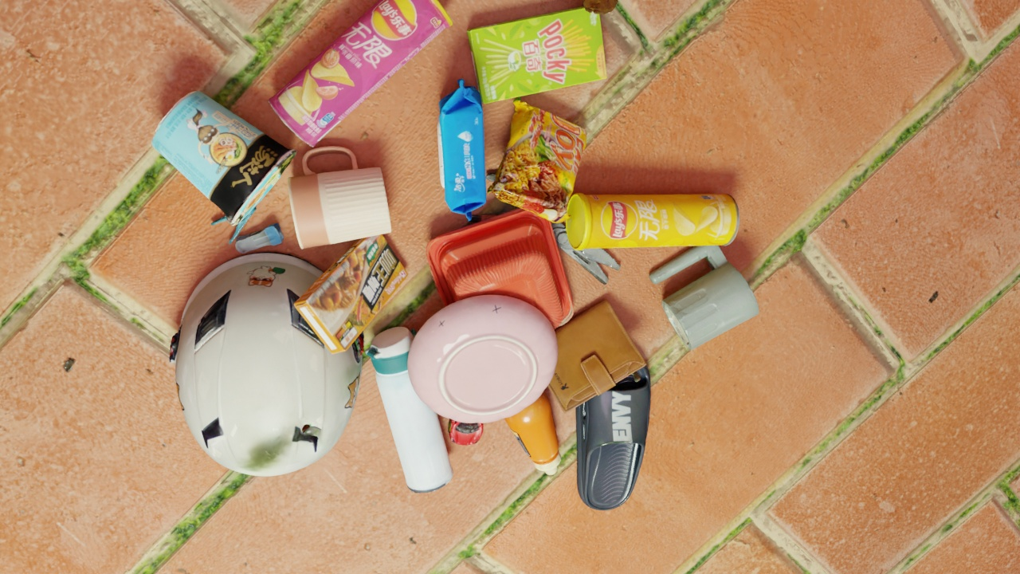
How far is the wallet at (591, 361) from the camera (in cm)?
98.9
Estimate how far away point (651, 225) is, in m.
0.898
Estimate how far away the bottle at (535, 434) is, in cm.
102.8
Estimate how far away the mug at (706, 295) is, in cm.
99.7
